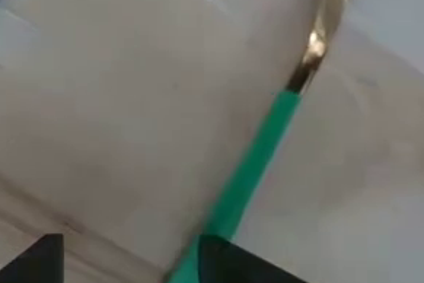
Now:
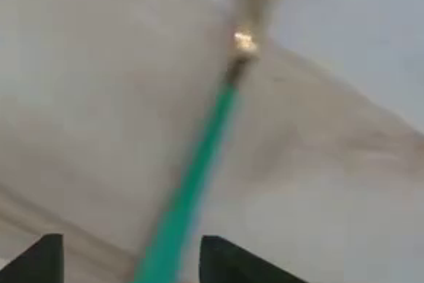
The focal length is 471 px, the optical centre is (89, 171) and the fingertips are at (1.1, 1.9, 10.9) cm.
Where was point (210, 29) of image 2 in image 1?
[285, 20]
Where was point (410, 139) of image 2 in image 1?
out of view
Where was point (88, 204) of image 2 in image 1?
[121, 216]
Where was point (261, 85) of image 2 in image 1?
[343, 86]
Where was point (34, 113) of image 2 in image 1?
[71, 113]
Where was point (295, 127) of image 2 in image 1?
[376, 139]
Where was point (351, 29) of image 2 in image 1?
out of view
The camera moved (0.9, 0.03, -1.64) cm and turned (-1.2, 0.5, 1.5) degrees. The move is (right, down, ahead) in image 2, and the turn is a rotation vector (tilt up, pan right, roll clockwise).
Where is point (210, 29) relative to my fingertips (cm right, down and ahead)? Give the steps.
Match in image 1: (285, 20)
Lens distortion: small
Without the rotation = (285, 20) rotated by (1.2, -0.5, -1.5) degrees = (277, 5)
Parallax in x = 277 − 210 = 67 px
Pixels from centre = 277 − 89 = 188 px
Depth = (focal length × move right − pixels from centre × move ahead) / parallax = (471 × 0.9 − 188 × (-1.64)) / 67 = (423.9 − (-308.32)) / 67 = 732.22 / 67 = 10.9 cm
Right of the camera = (x − centre x) × depth / focal length = (210 − 89) × 10.9 / 471 = 2.8 cm
Down from the camera = (y − centre y) × depth / focal length = (29 − 171) × 10.9 / 471 = -3.3 cm
From the fingertips = (right, down, depth) − fingertips = (2.8, -3.3, 10.9) − (1.1, 1.9, 10.9) = (1.7, -5.2, 0.0) cm
Is that point where the fingertips would close? no
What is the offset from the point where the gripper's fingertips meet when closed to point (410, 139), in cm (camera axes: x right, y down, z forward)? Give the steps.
Match in image 1: out of view, so can't triangulate
Depth ≈ 11.6 cm
Right of the camera = (x − centre x) × depth / focal length = (410 − 89) × 11.6 / 471 = 7.9 cm
Down from the camera = (y − centre y) × depth / focal length = (139 − 171) × 11.6 / 471 = -0.8 cm
From the fingertips = (right, down, depth) − fingertips = (7.9, -0.8, 11.6) − (1.1, 1.9, 10.9) = (6.8, -2.7, 0.7) cm
Is that point where the fingertips would close? no
